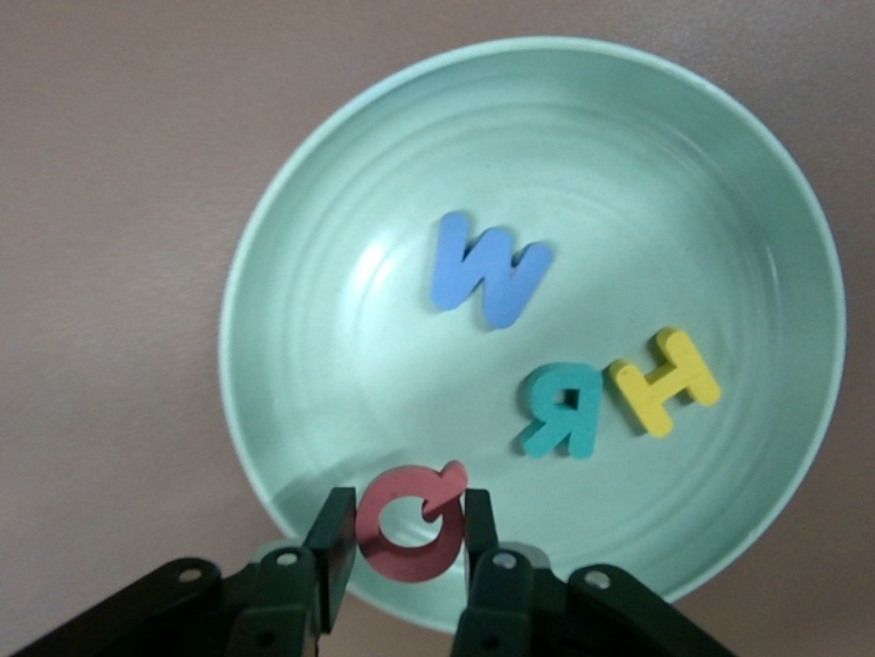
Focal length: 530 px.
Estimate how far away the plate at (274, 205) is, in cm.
16.6
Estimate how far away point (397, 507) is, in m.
0.199
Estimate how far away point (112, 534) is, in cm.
21.0
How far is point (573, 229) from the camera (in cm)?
18.3
